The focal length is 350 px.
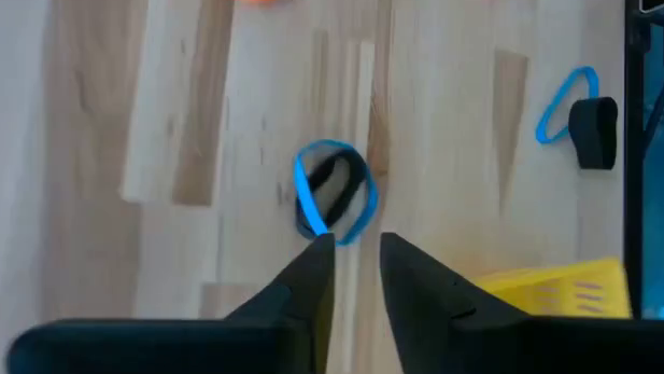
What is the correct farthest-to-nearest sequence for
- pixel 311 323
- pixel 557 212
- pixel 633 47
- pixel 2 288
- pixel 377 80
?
pixel 633 47 > pixel 557 212 > pixel 377 80 > pixel 2 288 > pixel 311 323

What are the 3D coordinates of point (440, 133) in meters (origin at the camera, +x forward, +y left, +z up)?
(0.232, -0.072, 0.036)

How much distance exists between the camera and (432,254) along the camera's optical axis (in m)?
0.225

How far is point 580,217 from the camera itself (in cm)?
26.4

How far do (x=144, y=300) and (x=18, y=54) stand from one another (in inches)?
5.23

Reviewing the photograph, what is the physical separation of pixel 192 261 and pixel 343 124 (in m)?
0.115

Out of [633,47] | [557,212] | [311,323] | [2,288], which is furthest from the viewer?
[633,47]

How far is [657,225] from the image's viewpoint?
11.36 inches

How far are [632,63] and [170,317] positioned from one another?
392mm

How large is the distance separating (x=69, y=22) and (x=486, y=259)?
0.913ft

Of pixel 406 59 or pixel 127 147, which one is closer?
pixel 127 147

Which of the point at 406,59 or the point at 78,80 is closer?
the point at 78,80

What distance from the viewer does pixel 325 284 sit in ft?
0.234

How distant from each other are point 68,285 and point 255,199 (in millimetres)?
98

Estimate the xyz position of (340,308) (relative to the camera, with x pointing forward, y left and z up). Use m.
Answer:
(0.204, -0.005, -0.071)

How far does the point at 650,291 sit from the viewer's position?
28.2 cm

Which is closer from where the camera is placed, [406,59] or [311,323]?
[311,323]

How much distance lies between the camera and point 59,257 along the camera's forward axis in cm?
16.4

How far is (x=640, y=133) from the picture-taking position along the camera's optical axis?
28.9 centimetres

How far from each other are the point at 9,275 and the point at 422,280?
190 millimetres

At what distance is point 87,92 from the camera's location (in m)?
0.172

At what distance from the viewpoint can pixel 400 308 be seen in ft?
0.273

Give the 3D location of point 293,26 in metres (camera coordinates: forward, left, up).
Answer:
(0.206, 0.023, 0.095)
